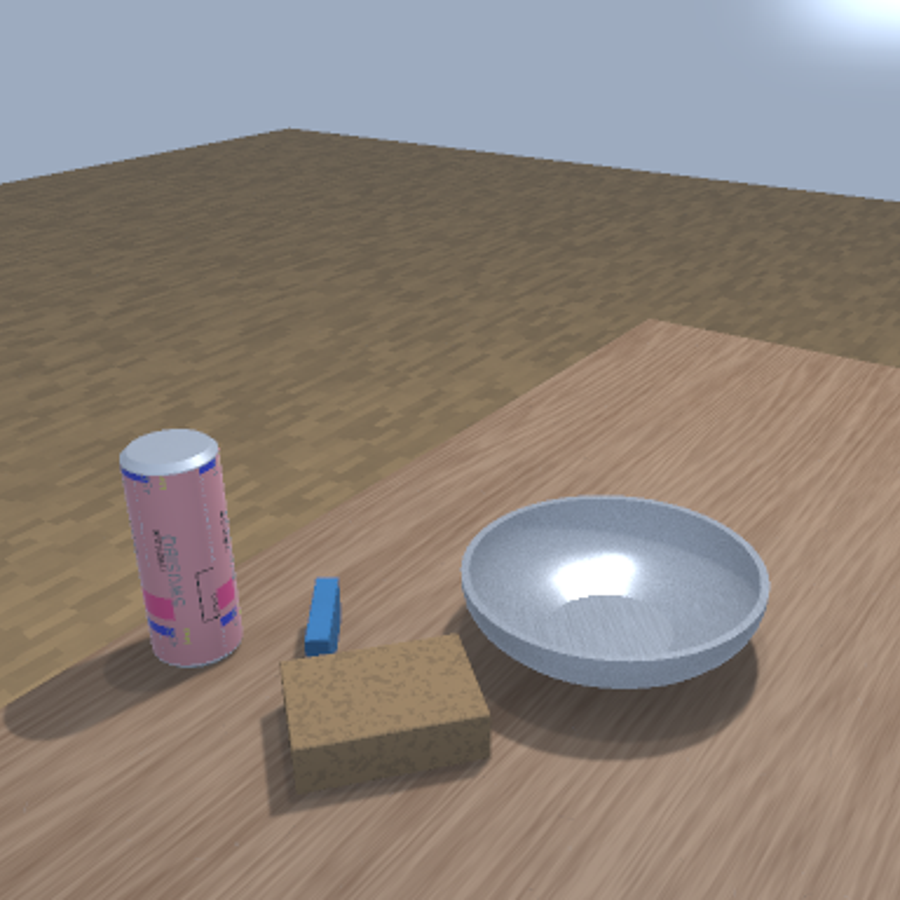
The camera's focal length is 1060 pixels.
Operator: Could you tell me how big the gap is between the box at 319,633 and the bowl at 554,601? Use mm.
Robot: 77 mm
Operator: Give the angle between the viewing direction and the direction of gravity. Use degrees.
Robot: 64 degrees
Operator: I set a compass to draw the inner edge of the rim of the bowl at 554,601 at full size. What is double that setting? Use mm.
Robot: 173 mm
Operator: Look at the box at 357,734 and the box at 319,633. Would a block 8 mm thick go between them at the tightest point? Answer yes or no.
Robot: yes
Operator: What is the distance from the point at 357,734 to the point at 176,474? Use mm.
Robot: 168 mm
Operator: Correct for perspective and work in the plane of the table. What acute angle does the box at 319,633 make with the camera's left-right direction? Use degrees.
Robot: 89 degrees
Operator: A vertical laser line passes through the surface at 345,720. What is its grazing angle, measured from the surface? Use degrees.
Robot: 90 degrees
